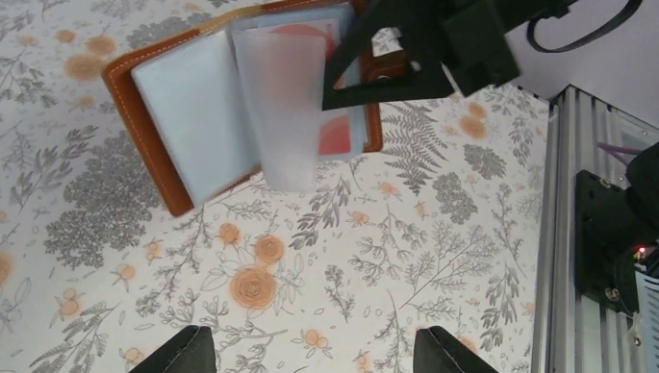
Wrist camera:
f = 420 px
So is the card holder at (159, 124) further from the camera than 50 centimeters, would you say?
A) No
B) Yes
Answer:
A) No
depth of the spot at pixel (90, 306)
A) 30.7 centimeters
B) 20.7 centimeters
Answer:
A) 30.7 centimeters
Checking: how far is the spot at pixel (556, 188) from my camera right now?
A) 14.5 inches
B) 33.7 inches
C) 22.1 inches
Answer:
C) 22.1 inches
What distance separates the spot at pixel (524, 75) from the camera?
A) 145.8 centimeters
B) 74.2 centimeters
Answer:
B) 74.2 centimeters
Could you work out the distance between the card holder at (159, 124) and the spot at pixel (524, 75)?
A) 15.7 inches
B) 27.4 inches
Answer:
B) 27.4 inches
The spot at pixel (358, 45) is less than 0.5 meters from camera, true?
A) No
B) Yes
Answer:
B) Yes
